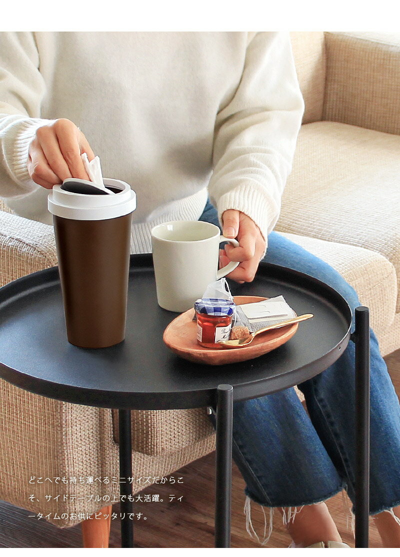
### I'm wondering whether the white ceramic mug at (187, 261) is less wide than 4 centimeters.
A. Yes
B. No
B

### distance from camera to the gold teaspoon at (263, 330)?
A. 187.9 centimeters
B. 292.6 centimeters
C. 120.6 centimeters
C

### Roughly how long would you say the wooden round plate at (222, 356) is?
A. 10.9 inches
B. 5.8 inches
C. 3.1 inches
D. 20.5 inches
B

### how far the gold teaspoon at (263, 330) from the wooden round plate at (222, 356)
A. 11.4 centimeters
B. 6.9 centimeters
B

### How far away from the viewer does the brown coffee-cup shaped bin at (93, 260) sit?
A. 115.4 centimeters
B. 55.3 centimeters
A

